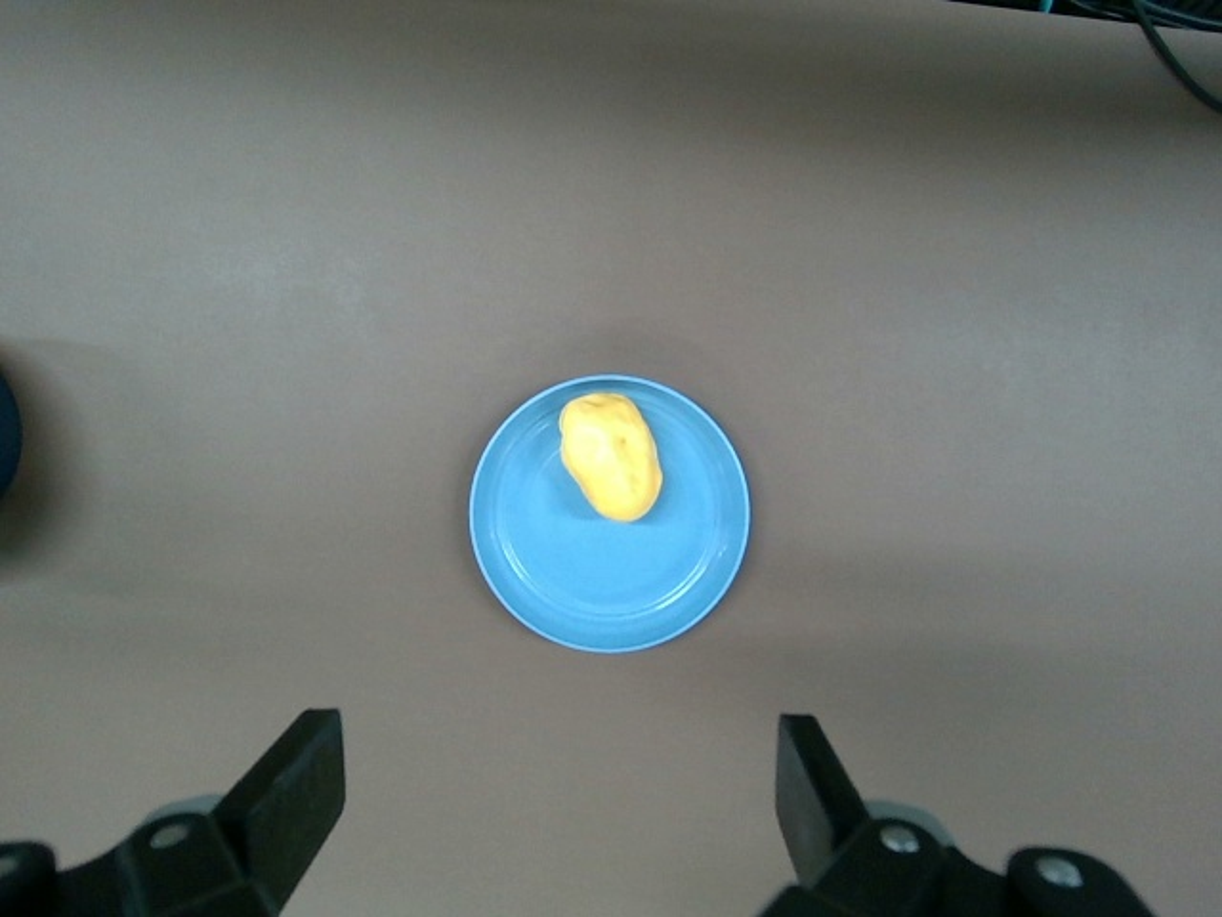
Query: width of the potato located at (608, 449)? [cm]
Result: I'd say 5.9 cm.
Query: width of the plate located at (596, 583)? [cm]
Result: I'd say 20.0 cm.
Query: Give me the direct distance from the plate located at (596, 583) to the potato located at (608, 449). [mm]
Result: Roughly 112 mm.
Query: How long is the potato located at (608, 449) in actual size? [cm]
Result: About 9.2 cm.
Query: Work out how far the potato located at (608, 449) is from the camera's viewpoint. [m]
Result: It's about 0.487 m away.
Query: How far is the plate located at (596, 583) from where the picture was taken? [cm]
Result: Approximately 54.3 cm.
